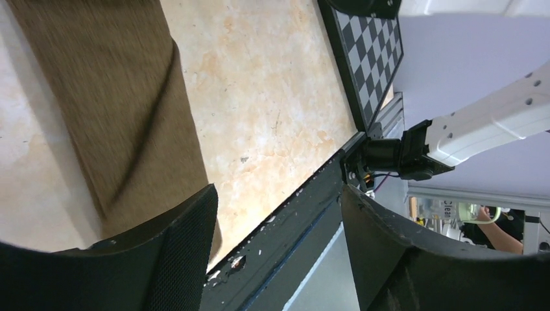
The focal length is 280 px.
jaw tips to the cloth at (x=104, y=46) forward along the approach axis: 7 cm
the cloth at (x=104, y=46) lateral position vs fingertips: Left 10 cm
